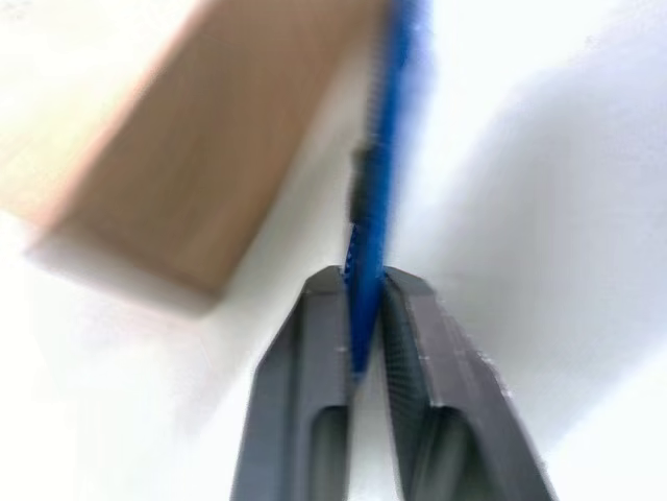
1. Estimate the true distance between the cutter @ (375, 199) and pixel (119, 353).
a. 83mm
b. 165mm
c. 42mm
a
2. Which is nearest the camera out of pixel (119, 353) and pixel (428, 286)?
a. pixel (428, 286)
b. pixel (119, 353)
a
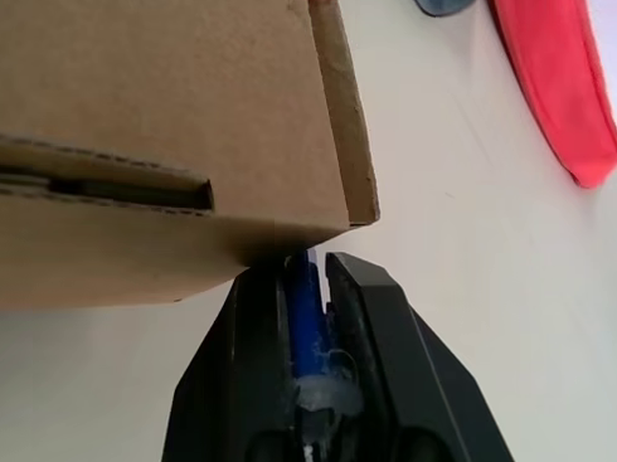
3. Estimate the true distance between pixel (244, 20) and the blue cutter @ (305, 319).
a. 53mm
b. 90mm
a
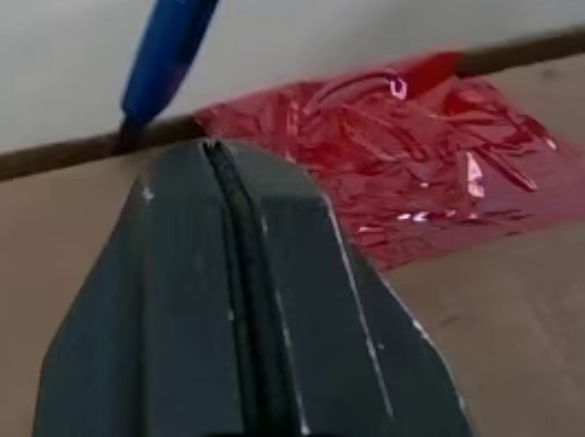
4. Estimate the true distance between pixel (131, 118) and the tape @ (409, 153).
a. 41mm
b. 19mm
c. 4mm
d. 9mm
a
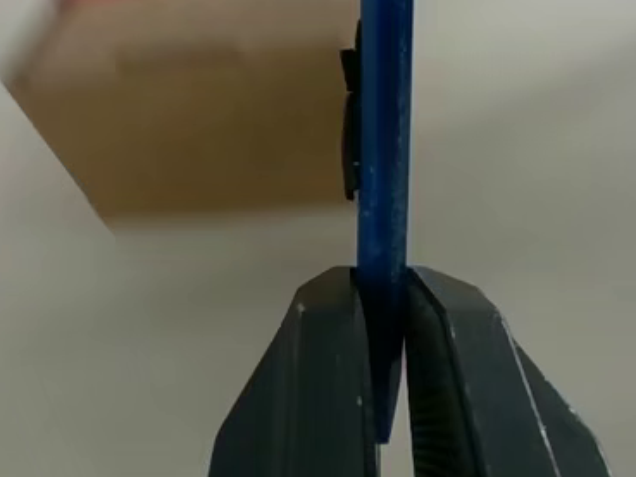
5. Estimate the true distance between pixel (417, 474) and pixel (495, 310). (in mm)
21mm
